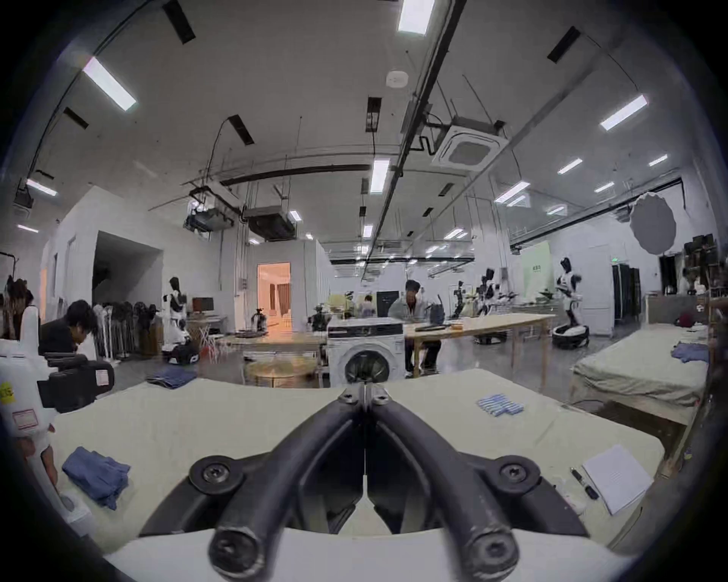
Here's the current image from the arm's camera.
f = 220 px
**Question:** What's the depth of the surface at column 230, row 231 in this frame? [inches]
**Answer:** ~221.6 inches

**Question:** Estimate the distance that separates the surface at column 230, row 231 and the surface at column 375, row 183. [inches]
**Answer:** ~180.7 inches

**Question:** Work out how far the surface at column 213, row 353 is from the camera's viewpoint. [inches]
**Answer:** ~145.1 inches

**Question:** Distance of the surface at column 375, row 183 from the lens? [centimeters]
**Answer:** ~411.2 centimeters

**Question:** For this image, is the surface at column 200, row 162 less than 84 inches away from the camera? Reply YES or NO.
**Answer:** NO

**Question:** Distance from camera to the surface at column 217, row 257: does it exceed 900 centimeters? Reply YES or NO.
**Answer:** NO

